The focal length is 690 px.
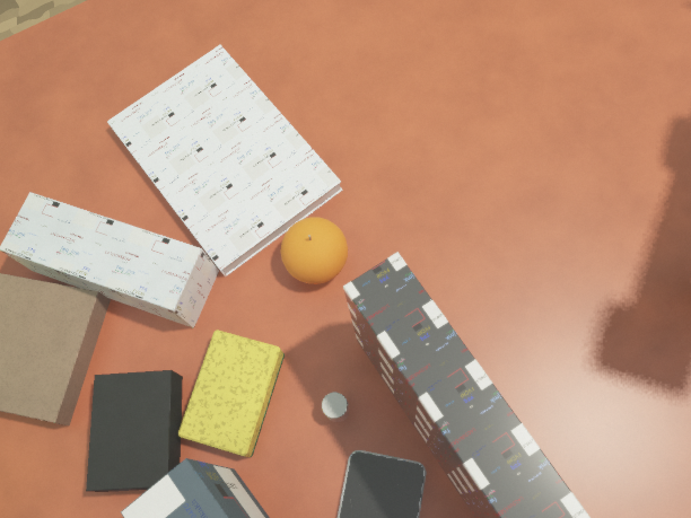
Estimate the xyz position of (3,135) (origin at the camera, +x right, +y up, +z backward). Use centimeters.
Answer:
(-41.1, 14.8, -83.0)

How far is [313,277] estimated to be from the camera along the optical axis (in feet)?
2.275

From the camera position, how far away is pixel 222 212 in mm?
750

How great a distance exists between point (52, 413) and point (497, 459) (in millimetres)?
441

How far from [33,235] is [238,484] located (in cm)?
32.7

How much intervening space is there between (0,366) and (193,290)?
8.30 inches

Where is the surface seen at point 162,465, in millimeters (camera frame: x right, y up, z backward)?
(-173, -194, -647)

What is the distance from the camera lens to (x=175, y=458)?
0.670 meters

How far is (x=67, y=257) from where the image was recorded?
2.268ft

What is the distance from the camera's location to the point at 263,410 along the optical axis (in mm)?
678

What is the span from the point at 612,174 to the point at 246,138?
1.331 ft

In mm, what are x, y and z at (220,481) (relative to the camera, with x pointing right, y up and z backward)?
(-105, -186, -577)

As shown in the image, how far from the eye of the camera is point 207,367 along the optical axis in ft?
2.243

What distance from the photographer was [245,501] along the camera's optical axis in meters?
0.610

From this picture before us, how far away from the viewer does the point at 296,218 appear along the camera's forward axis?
2.477 ft

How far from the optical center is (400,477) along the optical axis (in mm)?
656

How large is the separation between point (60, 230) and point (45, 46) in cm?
30.5

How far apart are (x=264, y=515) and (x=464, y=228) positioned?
1.167 ft
